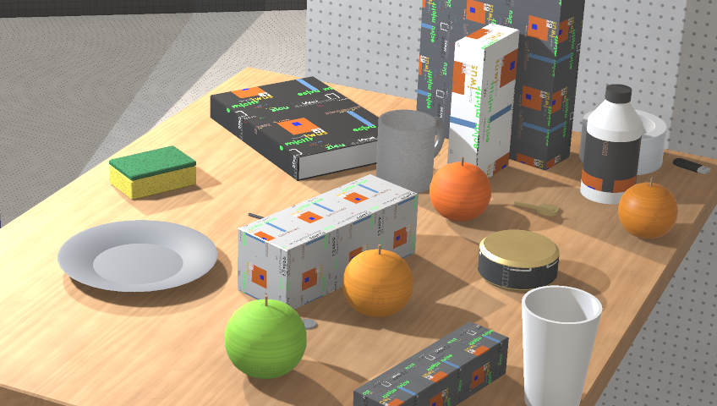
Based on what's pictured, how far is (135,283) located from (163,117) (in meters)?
2.161

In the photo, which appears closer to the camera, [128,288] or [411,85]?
[128,288]

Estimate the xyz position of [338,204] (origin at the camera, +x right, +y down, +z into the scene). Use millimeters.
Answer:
(-21, 1, 1738)

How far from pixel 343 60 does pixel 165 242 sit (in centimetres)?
77.2

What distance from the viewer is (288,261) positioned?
64.65 inches

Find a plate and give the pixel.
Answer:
(137, 255)

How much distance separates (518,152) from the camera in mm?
2034

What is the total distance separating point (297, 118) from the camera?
2058 millimetres

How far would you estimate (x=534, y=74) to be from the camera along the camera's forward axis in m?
1.982

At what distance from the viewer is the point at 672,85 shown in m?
2.288

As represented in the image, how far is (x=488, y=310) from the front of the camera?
5.538ft

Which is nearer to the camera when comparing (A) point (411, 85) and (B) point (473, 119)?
(B) point (473, 119)

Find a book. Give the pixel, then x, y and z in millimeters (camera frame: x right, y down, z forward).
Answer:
(300, 126), at (-72, -95, 2035)

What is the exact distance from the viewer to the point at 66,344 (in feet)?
5.229

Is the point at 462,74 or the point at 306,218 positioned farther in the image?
the point at 462,74

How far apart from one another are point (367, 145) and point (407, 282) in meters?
0.391

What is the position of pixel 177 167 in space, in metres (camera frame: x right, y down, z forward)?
(-0.210, -0.041, 1.915)

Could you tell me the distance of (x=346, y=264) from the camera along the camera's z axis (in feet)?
5.623

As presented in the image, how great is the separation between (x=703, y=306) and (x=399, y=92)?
54.8cm
